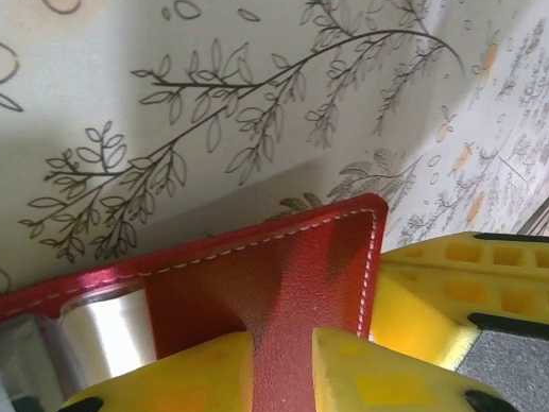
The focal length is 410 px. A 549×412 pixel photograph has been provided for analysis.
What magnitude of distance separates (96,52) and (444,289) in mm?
100

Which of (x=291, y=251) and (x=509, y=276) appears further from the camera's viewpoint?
(x=509, y=276)

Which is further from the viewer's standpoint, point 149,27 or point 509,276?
point 509,276

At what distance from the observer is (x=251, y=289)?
0.286ft

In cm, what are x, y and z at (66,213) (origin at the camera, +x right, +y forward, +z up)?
(-3.4, 6.8, -0.1)

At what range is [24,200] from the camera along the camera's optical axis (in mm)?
62

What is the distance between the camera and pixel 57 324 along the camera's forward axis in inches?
2.63

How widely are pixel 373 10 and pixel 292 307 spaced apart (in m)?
0.08

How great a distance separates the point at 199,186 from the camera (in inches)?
3.39

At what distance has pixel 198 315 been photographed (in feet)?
0.27

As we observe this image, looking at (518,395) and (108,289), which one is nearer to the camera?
(108,289)

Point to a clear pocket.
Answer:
[91, 330]

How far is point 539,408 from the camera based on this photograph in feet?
0.31

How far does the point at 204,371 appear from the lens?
72 mm

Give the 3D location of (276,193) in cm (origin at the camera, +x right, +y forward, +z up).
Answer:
(0.1, 10.6, 0.3)

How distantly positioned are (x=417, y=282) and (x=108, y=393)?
8.3cm

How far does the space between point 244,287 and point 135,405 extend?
1.21 inches

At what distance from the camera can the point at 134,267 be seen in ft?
0.23
